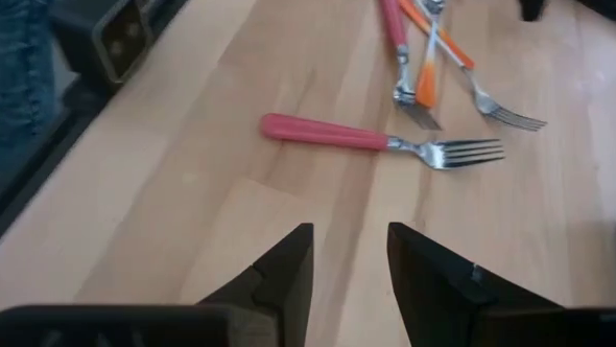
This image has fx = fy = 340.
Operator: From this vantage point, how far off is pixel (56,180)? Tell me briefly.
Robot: Depth: 192 millimetres.
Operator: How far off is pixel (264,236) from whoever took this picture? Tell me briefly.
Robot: Roughly 211 millimetres.
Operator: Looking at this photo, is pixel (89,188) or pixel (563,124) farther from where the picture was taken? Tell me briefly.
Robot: Probably pixel (563,124).
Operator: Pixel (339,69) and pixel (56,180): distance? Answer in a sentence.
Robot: I'd say 214 millimetres.
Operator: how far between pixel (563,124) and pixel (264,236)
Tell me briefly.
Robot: 340 millimetres
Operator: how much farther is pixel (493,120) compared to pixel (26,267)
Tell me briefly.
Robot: Roughly 146 millimetres.
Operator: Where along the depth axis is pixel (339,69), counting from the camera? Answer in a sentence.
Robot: Pixel (339,69) sits about 287 millimetres away.
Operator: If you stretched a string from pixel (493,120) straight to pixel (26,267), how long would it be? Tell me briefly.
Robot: 365 millimetres
